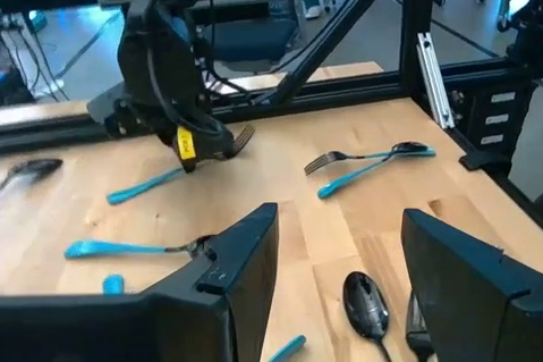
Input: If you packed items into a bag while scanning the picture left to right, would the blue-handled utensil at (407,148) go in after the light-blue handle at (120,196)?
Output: Yes
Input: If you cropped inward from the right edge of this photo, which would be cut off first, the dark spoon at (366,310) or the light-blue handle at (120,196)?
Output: The dark spoon
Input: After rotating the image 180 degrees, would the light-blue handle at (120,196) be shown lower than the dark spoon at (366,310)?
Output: Yes
